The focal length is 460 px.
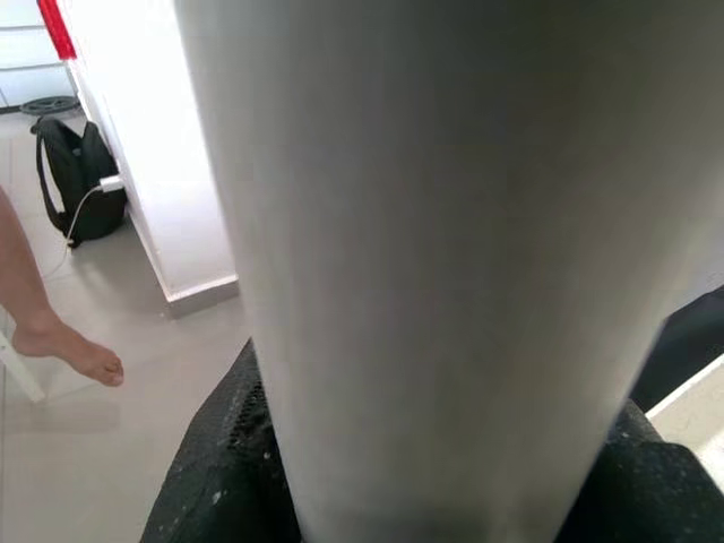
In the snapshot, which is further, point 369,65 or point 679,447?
point 679,447

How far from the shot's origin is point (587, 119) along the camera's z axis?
0.135ft

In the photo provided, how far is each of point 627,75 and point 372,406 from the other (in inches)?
1.78

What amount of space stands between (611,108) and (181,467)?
0.07 m

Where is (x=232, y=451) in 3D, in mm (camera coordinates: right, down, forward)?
(-18, 24, 61)

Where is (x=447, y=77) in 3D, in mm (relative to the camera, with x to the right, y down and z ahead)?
(8, -18, 41)

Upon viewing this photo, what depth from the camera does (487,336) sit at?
52mm

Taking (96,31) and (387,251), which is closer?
(387,251)

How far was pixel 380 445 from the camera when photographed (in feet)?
0.20

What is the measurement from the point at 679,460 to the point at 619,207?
0.135 ft

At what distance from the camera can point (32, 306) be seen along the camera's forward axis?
0.83 metres

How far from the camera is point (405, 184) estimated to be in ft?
0.15

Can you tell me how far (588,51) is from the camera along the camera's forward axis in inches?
1.54

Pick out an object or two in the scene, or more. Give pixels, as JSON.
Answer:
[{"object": "black bag", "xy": [79, 180]}]

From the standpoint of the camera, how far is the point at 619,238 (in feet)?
0.16

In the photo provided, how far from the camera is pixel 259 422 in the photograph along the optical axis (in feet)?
0.21
